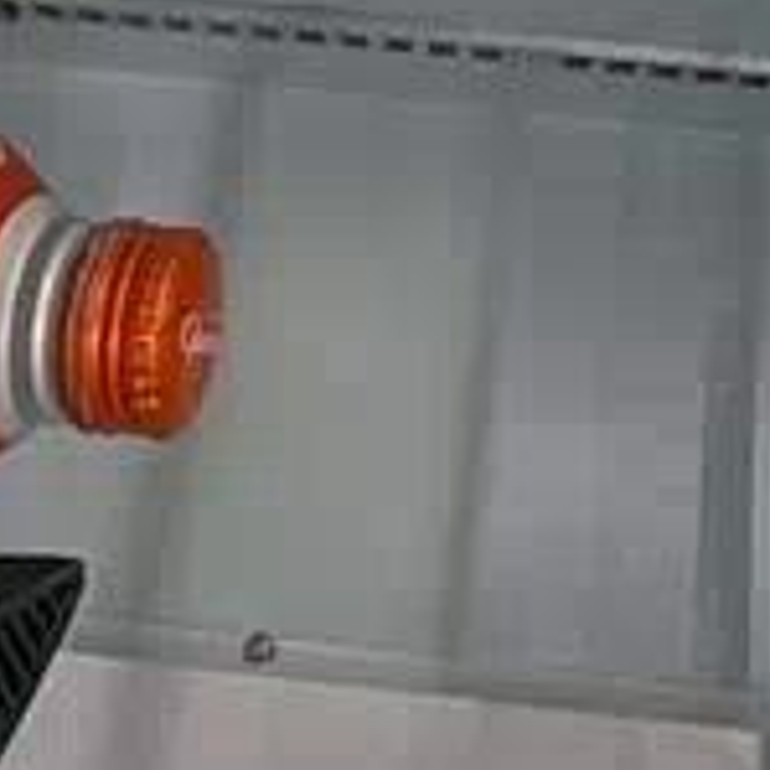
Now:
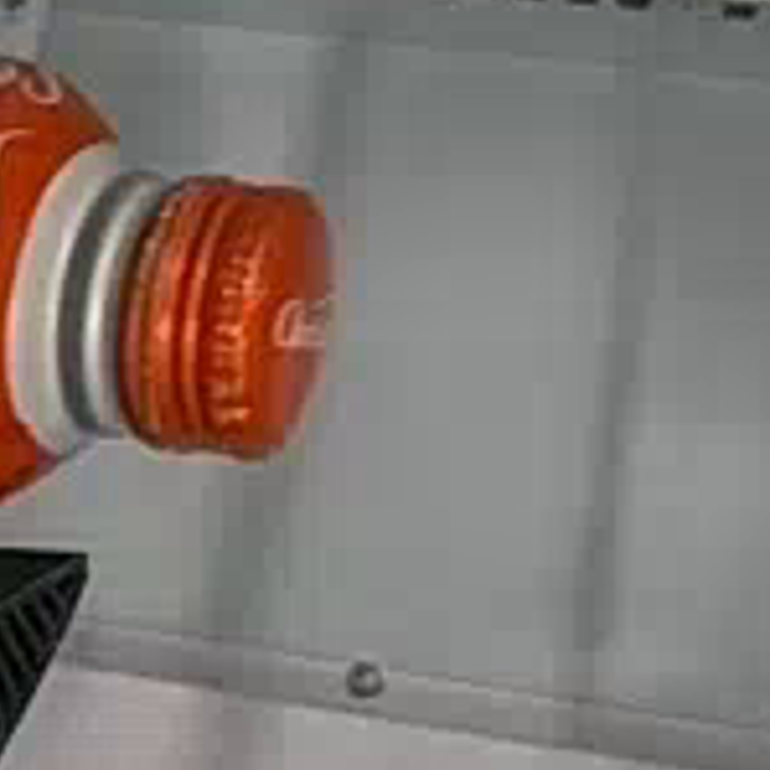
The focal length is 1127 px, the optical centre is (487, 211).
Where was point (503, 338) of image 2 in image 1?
[380, 346]
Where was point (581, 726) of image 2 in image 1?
[449, 676]
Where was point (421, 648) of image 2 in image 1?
[309, 618]
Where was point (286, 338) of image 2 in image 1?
[189, 344]
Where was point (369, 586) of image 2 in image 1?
[263, 566]
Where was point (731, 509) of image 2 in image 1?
[576, 488]
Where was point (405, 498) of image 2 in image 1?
[295, 488]
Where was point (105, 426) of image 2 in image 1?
[47, 415]
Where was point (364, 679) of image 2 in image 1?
[259, 647]
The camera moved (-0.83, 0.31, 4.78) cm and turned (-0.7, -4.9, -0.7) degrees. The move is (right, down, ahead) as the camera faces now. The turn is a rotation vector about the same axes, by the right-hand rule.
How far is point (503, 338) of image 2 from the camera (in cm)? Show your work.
Same point in image 1: (380, 346)
Lens distortion: small
With the camera's turn undone = (380, 346) rotated by (0.7, 4.9, 0.7) degrees = (475, 331)
Shift in x = 475 - 503 = -28 px
Pixels from centre = 475 - 487 = -12 px
Depth = (focal length * move right - pixels from centre * move ahead) / shift = (1127 * (-0.83) - (-12) * 4.78) / (-28) = (-935.41 - (-57.36)) / (-28) = -878.05 / (-28) = 31.4 cm
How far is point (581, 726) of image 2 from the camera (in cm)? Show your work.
Same point in image 1: (449, 676)
Lens distortion: small
With the camera's turn undone = (449, 676) rotated by (0.7, 4.9, 0.7) degrees = (540, 660)
Shift in y = 660 - 726 = -66 px
Pixels from centre = 660 - 211 = 449 px
Depth = (focal length * move down - pixels from centre * move ahead) / shift = (1127 * 0.31 - 449 * 4.78) / (-66) = (349.37 - 2146.22) / (-66) = -1796.85 / (-66) = 27.2 cm
